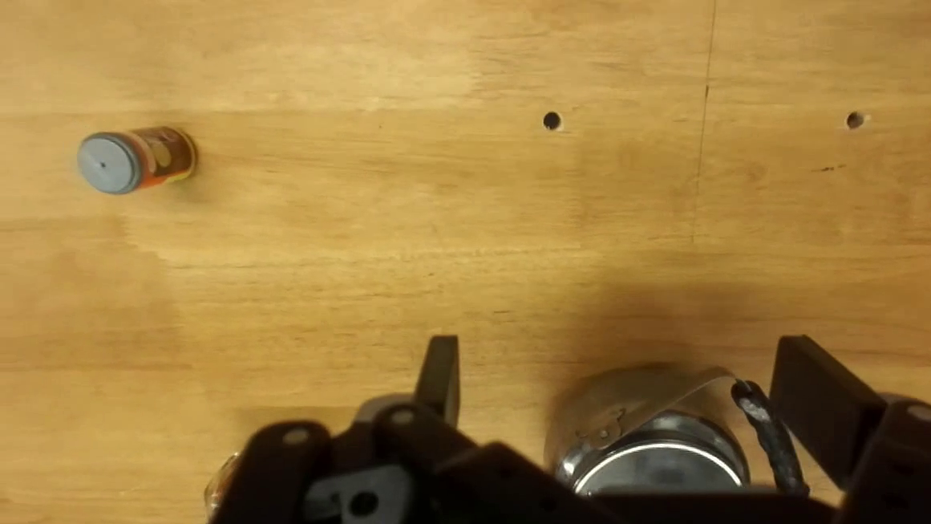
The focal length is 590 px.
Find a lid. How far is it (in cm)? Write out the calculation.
Location: (108, 161)
Endpoints: (78, 164), (139, 164)
Span in the image = 139 − 78 = 61 px
True span ≈ 2.9 cm
Distance = focal length × true span / span in the image = 590 × 2.9 / 61 = 28.0 cm
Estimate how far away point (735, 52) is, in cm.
29.7
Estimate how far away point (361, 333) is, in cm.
35.6
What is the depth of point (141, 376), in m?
0.369
